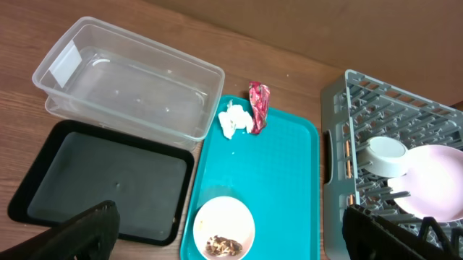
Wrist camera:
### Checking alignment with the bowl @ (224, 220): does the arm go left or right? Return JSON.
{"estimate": "left"}

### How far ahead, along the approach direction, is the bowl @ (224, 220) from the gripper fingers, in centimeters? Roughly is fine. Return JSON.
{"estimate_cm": 28}

